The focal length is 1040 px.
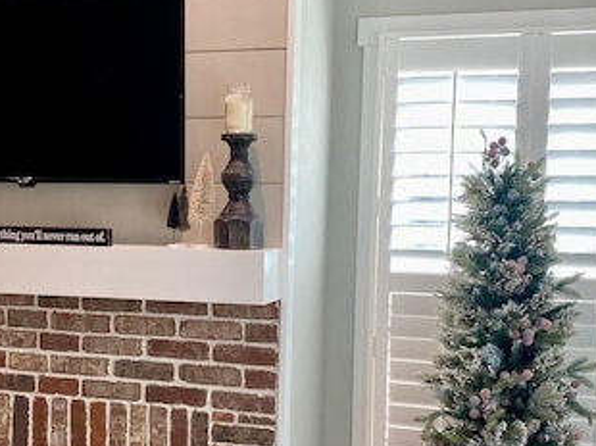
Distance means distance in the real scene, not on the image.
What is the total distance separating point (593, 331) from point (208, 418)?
47.9 inches

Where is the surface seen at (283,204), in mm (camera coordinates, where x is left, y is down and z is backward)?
(42, -50, -2888)

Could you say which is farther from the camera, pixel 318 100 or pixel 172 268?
pixel 318 100

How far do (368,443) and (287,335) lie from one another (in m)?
0.71

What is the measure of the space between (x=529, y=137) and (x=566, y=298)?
1.67ft

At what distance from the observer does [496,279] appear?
287 centimetres

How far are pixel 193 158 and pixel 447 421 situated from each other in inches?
40.2

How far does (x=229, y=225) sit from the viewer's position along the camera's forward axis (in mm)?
2770

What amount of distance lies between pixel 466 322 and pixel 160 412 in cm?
90

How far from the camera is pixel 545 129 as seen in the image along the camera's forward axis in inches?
130

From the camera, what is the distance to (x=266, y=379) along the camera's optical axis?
289cm

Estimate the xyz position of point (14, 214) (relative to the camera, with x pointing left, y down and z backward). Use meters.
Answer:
(0.86, -0.03, -3.08)

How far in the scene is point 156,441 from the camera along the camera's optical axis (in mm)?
2970

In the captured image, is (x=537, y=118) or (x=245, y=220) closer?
(x=245, y=220)

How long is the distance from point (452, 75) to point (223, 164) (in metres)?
0.88

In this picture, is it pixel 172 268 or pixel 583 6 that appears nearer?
pixel 172 268

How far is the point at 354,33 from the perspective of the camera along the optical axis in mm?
3461

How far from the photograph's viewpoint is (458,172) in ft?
11.0

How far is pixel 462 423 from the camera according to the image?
2874 mm

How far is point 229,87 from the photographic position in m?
2.89

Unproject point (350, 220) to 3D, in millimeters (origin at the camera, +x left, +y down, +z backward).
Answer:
(-171, -8, -3473)
